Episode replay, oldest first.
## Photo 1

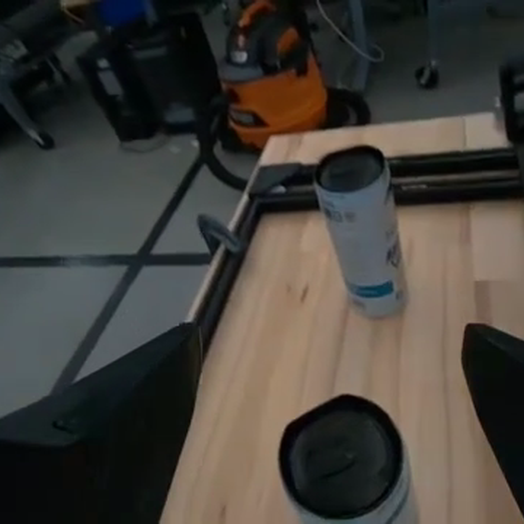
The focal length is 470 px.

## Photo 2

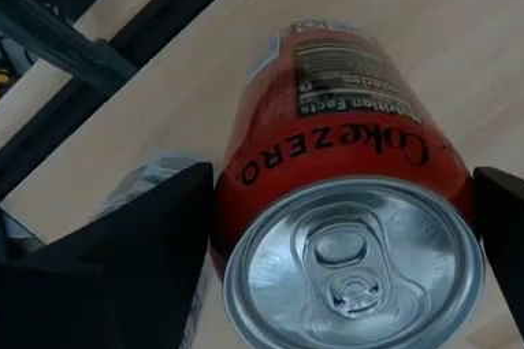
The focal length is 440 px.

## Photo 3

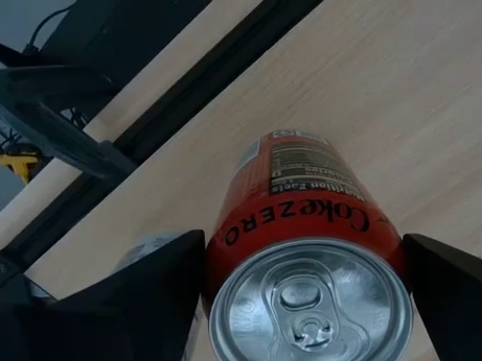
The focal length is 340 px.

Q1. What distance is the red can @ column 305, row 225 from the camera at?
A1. 87 mm

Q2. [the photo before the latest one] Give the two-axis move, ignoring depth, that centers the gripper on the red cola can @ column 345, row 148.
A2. left by 4 mm, up by 17 mm

